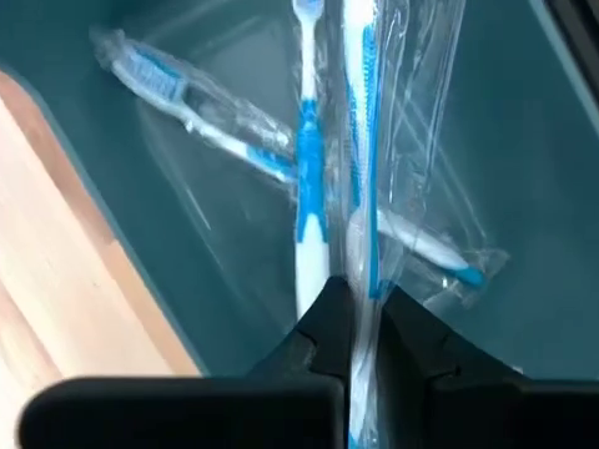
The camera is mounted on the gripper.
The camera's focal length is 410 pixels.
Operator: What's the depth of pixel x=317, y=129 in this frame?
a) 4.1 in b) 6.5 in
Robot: b) 6.5 in
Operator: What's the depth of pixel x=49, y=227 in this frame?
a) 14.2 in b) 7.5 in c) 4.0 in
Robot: b) 7.5 in
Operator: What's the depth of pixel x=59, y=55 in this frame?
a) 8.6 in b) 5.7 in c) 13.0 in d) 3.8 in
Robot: b) 5.7 in
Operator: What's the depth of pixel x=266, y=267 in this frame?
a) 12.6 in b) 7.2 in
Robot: b) 7.2 in
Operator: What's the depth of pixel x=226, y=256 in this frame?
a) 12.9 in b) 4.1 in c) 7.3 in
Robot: c) 7.3 in
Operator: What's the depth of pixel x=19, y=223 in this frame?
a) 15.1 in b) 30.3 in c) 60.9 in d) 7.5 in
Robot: d) 7.5 in
